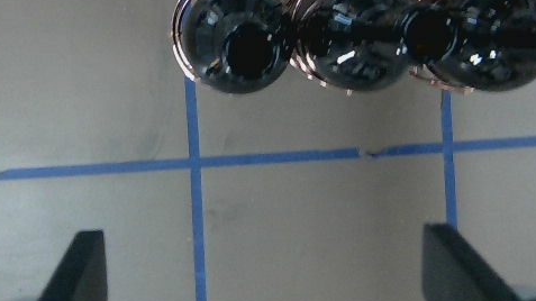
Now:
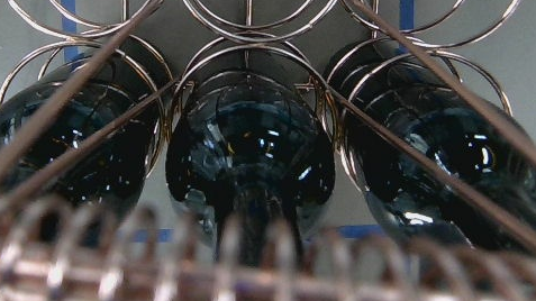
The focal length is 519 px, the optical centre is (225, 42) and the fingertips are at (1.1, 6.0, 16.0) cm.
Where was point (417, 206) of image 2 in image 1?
[479, 45]
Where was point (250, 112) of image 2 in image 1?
out of view
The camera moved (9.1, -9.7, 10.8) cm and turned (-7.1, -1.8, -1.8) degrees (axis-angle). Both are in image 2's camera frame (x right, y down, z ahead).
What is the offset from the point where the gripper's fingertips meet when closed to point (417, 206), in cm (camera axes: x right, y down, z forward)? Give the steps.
Match in image 1: (479, 45)
Lens distortion: small
Corrected for the turn = (479, 45) rotated by (7.1, 1.8, 1.8) degrees = (502, -12)
Disparity in y = -12 - 206 = -218 px
Pixels from centre = -12 - 42 = -54 px
Depth = (focal length * move down - pixels from centre * move ahead) / disparity = (519 * (-9.7) - (-54) * 10.8) / (-218) = (-5034.3 - (-583.2)) / (-218) = -4451.1 / (-218) = 20.4 cm
Right of the camera = (x - centre x) * depth / focal length = (417 - 225) * 20.4 / 519 = 7.5 cm
Down from the camera = (y - centre y) * depth / focal length = (206 - 42) * 20.4 / 519 = 6.4 cm
Offset = (right, down, depth) - fingertips = (7.5, 6.4, 20.4) - (1.1, 6.0, 16.0) = (6.4, 0.4, 4.4) cm
Is that point where the fingertips would close? no
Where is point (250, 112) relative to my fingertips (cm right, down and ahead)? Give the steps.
Match in image 1: out of view, so can't triangulate
Estimated depth ~ 20.1 cm
Right of the camera = (x - centre x) * depth / focal length = (250 - 225) * 20.1 / 519 = 1.0 cm
Down from the camera = (y - centre y) * depth / focal length = (112 - 42) * 20.1 / 519 = 2.7 cm
Offset = (right, down, depth) - fingertips = (1.0, 2.7, 20.1) - (1.1, 6.0, 16.0) = (-0.1, -3.3, 4.1) cm
Is that point where the fingertips would close? no
